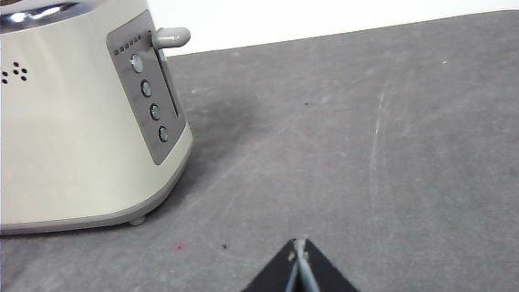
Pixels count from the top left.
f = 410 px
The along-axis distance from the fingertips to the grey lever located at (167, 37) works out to 10.1 inches.
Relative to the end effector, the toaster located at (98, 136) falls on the left.
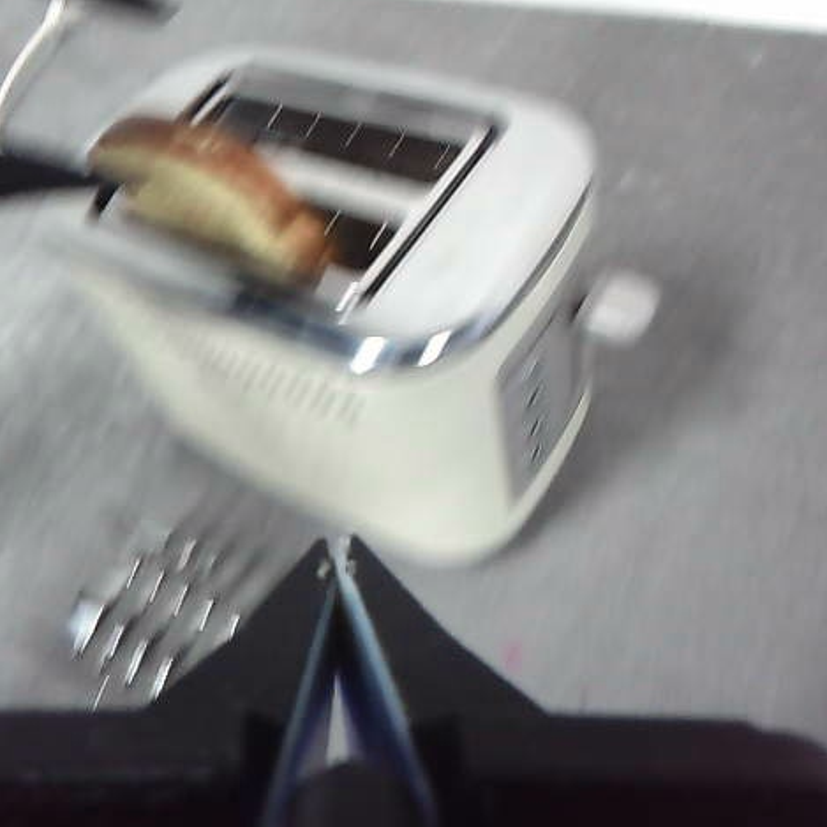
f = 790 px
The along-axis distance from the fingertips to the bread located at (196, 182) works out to 8.7 inches.
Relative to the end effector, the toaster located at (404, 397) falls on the right.
